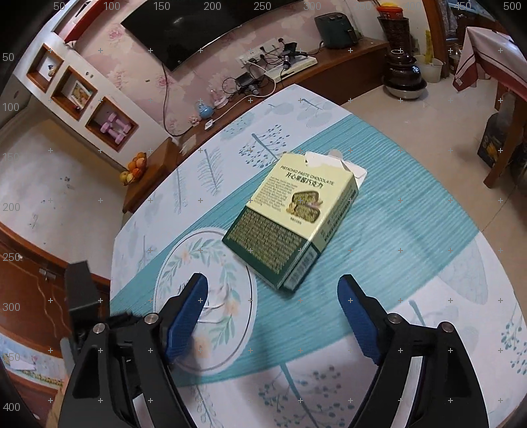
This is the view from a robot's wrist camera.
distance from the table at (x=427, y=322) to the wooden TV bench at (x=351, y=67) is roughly 1.515 meters
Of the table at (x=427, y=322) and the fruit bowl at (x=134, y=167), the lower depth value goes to the table.
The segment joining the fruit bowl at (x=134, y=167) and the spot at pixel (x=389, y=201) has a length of 1.497 meters.
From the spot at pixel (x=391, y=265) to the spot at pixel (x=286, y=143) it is 0.208 meters.
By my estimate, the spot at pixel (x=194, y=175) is 0.349 meters from the camera.
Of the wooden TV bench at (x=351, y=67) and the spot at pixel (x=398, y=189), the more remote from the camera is the wooden TV bench at (x=351, y=67).
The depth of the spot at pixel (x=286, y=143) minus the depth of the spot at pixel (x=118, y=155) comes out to -0.970 meters.
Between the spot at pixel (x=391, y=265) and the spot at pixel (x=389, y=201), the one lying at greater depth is the spot at pixel (x=389, y=201).
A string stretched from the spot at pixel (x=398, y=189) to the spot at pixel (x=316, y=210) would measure 0.086 meters.
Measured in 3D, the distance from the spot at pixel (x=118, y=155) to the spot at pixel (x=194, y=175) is 1.523 meters.
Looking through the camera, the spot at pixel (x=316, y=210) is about 0.167 meters away.
